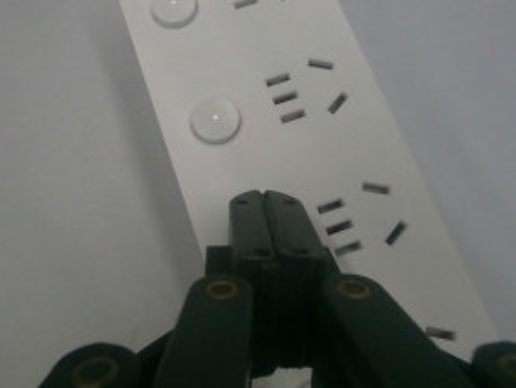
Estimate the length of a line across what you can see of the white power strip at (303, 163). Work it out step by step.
True size ≈ 6.6 cm
Opposite edges: (191, 216), (393, 122)
Size in pixels = √((393 - 191)² + (216 - 122)²) = 223 px
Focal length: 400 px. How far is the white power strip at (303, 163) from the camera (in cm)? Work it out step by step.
Distance = focal length × true size / size in pixels = 400 × 6.6 / 223 = 11.8 cm
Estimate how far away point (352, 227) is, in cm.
11.1
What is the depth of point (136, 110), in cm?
15.6
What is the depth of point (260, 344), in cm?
7.6
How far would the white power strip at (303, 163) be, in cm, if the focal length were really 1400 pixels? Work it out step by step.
Distance = focal length × true size / size in pixels = 1400 × 6.6 / 223 = 41.4 cm
